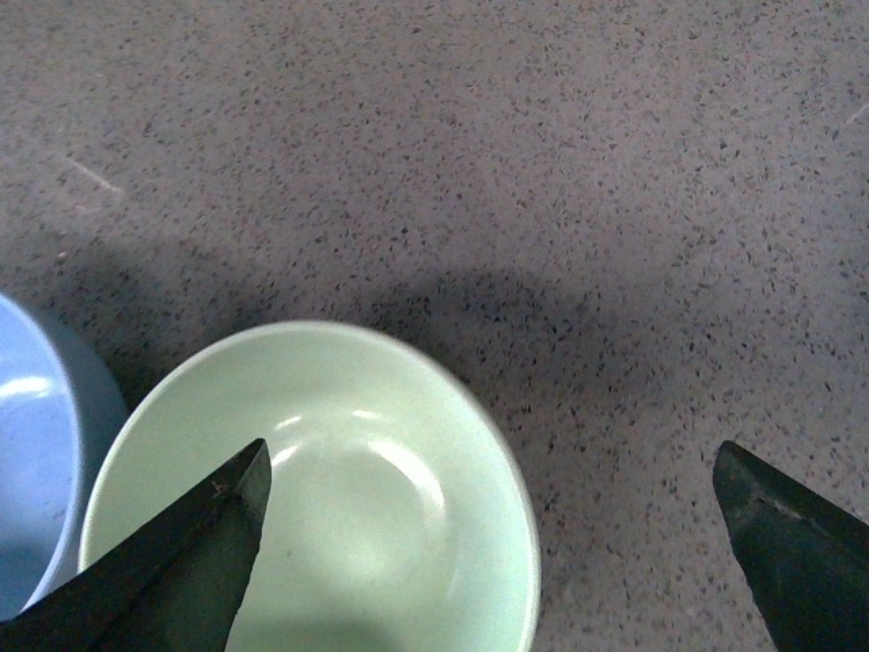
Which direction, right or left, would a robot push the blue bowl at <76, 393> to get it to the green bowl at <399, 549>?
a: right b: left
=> a: right
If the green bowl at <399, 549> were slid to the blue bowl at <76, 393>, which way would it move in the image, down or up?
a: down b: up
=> b: up
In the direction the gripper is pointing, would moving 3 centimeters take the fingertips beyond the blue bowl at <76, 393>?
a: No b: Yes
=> a: No
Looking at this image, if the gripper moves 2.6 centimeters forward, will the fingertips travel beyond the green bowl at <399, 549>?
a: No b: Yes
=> a: No
